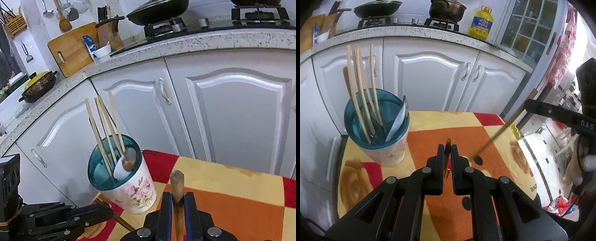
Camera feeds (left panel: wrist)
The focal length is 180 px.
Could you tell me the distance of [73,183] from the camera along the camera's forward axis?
788mm

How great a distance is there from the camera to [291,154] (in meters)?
0.457

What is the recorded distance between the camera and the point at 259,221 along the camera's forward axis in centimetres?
22.6

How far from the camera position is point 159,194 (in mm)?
377

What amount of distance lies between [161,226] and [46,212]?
0.191 meters

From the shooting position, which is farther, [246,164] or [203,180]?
[246,164]

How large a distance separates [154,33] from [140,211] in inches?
28.97

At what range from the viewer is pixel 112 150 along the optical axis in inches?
14.43

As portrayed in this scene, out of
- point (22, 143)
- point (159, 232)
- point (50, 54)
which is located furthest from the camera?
point (50, 54)

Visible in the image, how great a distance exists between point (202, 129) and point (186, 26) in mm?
491

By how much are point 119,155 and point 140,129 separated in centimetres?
50.9

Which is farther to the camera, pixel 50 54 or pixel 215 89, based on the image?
pixel 50 54

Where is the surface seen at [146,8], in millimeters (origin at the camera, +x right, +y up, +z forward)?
(-23, 493, 658)

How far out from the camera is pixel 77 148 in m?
0.814

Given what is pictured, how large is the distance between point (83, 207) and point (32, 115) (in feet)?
1.959

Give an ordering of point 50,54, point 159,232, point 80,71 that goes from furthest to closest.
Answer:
point 50,54, point 80,71, point 159,232

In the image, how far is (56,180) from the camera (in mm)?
718

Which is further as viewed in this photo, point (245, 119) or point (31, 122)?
point (31, 122)

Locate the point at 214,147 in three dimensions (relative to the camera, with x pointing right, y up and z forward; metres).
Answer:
(0.268, -0.103, 0.670)

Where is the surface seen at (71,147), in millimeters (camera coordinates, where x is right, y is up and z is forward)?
(-370, -114, 789)

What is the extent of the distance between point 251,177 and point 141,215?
0.827 ft

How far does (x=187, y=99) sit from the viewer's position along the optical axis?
0.608 m

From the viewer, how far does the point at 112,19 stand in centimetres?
84.4
